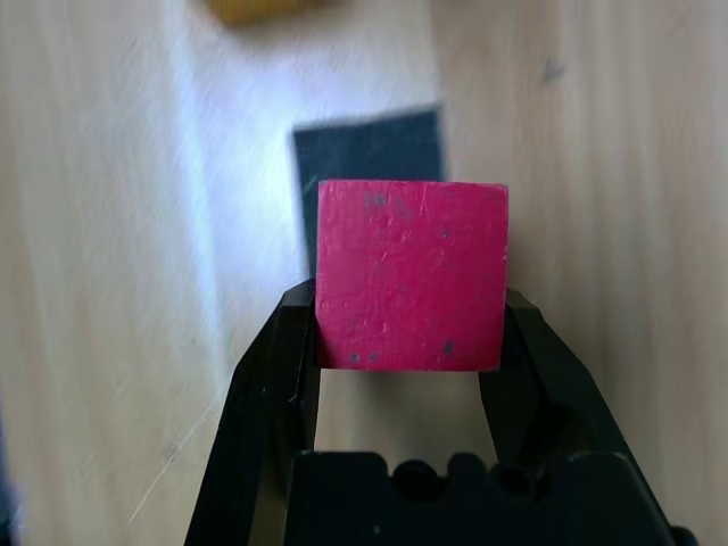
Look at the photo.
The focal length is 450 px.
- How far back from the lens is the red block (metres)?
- Maybe 0.100 m.
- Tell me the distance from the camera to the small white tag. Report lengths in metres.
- I can't spot any small white tag.
